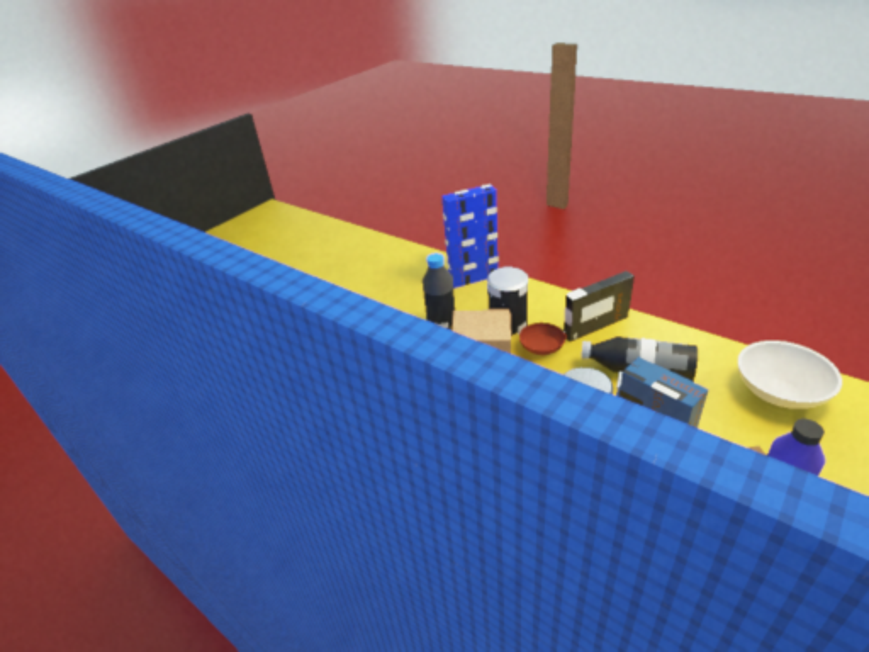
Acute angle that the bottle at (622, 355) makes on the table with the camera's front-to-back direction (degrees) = 69
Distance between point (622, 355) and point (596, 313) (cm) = 12.6
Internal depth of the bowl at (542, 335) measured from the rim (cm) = 2.0
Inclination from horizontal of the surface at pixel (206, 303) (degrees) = 90
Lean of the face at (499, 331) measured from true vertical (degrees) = 88
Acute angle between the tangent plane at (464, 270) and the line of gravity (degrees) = 0
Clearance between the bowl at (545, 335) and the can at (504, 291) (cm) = 1.2
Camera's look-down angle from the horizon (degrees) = 37
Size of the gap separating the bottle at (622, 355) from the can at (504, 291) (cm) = 12.3
